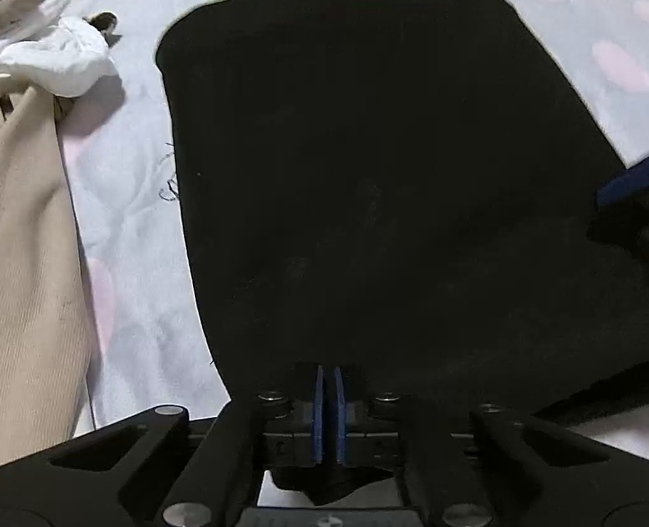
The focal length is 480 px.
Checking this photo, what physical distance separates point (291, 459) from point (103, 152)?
269mm

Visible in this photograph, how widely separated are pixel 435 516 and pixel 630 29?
0.55m

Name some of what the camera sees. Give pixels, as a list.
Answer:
- black garment (389, 171)

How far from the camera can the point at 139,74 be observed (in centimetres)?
33.3

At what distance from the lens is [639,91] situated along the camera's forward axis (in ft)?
1.11

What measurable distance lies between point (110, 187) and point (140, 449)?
24.0cm

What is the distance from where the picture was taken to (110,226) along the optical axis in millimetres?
264

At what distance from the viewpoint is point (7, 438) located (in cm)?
17.8

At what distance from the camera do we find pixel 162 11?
384mm

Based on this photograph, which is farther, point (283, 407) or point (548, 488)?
point (283, 407)

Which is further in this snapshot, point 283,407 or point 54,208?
point 54,208

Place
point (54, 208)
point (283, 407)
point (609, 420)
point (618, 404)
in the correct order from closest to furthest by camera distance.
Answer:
point (283, 407)
point (618, 404)
point (609, 420)
point (54, 208)

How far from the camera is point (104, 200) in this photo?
273 mm

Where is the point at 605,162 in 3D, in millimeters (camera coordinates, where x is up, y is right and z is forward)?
(60, 167, 243)

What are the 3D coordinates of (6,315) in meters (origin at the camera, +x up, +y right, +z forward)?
(-0.026, -0.164, 0.204)

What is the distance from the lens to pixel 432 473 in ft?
0.23

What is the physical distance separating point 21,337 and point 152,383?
73mm

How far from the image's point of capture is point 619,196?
0.622 ft
